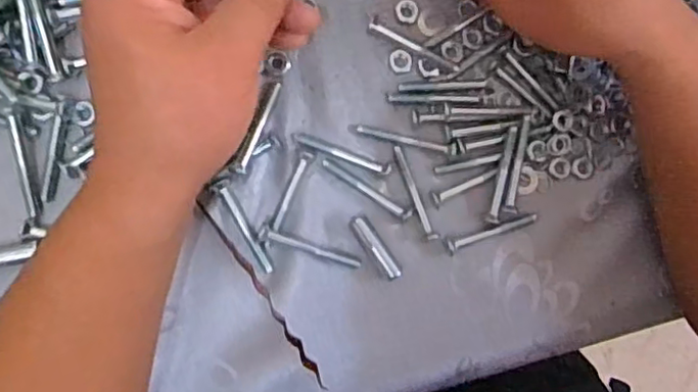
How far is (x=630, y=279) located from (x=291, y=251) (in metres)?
0.198

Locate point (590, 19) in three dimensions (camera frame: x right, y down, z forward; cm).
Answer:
(11.3, -8.3, 29.4)

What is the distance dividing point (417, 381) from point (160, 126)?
0.200 meters

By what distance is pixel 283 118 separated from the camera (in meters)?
0.366

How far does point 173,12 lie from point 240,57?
0.030 m

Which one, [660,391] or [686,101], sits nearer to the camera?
[686,101]

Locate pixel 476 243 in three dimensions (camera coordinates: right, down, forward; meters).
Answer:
(0.073, 0.027, 0.367)

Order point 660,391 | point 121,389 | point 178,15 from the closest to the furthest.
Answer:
point 178,15
point 121,389
point 660,391

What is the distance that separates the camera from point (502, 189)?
14.24 inches

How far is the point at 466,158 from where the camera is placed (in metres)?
0.366

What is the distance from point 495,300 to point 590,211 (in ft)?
0.251

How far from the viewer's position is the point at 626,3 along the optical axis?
0.284 metres

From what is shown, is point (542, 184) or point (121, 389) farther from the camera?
point (542, 184)

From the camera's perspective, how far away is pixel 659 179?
333 mm

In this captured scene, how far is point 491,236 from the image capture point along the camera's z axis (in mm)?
366

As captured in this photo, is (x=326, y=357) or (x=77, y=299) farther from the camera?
(x=326, y=357)

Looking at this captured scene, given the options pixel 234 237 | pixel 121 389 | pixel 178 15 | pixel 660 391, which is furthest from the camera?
pixel 660 391

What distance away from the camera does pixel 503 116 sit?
36.1cm

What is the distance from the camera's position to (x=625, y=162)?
0.369 meters

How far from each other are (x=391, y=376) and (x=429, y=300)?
4.7 centimetres

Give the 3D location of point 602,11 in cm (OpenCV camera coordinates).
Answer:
(11.7, -8.5, 28.9)

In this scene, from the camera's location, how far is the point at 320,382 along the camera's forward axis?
363mm

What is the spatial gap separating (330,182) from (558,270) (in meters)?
0.141
